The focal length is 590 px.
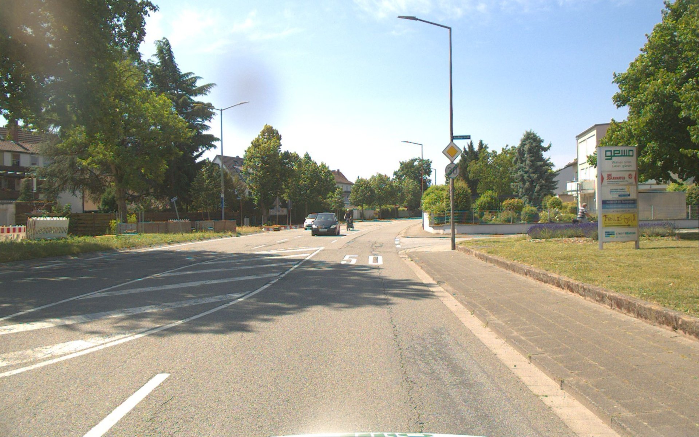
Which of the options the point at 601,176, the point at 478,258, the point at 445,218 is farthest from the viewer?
the point at 445,218

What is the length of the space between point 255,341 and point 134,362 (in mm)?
1511

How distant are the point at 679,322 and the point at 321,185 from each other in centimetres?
7185

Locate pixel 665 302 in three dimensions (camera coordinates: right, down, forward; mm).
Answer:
(4018, 1084, 7616)

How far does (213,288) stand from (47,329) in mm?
4768

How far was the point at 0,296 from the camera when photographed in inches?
438

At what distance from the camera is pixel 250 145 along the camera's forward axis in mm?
66725

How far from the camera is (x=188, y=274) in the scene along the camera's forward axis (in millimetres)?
15424

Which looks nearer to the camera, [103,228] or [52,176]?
[103,228]

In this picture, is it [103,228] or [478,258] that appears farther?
[103,228]

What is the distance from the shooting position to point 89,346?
682cm

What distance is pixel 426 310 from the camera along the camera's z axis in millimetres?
10029

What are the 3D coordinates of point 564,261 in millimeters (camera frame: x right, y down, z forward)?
(4797, 1024, 13495)

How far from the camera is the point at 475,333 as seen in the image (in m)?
8.10

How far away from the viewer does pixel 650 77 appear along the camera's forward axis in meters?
22.5

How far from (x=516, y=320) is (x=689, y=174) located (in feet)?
67.2

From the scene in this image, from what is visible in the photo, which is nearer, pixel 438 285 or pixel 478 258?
pixel 438 285

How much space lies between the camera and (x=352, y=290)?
12395 mm

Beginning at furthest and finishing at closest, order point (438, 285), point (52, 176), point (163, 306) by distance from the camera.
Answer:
point (52, 176) > point (438, 285) > point (163, 306)

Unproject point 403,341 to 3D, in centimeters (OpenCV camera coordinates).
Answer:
(60, 152, 741)

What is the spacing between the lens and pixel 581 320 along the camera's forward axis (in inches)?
317

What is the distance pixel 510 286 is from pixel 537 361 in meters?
5.79

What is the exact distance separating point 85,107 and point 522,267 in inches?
549
